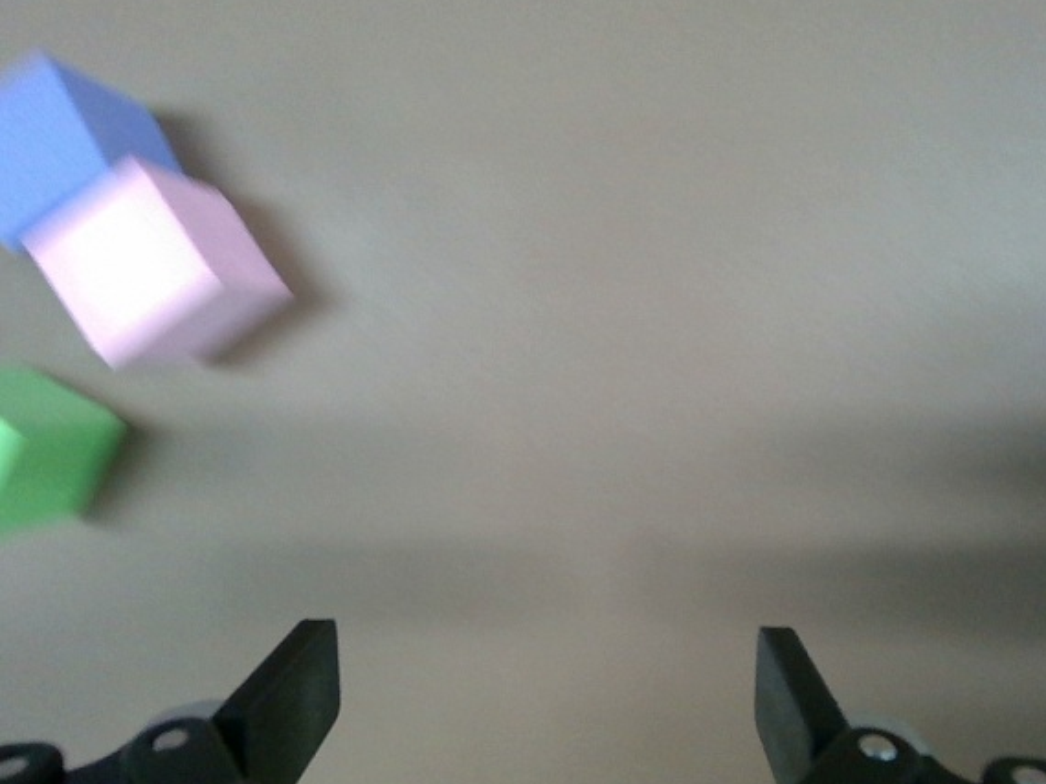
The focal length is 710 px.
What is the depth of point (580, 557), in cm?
34.7
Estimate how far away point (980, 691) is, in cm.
33.5
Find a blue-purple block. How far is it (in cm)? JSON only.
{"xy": [66, 127], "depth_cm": 29.4}
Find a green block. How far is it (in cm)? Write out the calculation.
Location: (59, 439)
Opposite edges: (62, 386), (62, 515)
Apparent size = 515 − 386 = 129 px
Real size ≈ 6.7 cm
Distance from the camera = focal length × real size / apparent size = 710 × 6.7 / 129 = 36.9 cm
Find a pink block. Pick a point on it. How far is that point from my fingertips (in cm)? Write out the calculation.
Where the fingertips would meet: at (548, 662), depth ≈ 16.4 cm
Pink block: at (160, 274), depth ≈ 29.5 cm
Forward = object depth − fingertip depth = 29.5 − 16.4 = 13.1 cm
Right of the fingertips ≈ -17.0 cm
Down from the fingertips ≈ -11.2 cm
Total distance = √(forward² + right² + down²) = √(13.1² + (-17.0)² + (-11.2)²) = 24.2 cm
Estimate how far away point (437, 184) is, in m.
0.341
